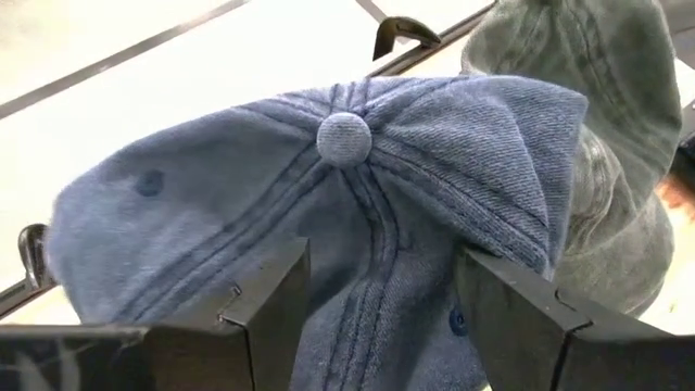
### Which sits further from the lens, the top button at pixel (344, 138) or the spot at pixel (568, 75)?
spot at pixel (568, 75)

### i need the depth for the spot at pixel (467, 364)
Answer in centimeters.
10.1

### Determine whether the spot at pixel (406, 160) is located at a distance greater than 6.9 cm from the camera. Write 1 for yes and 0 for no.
1

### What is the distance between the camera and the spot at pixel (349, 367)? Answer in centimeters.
10.2

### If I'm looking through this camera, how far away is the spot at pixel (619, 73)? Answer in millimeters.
162

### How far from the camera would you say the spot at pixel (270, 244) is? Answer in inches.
4.5

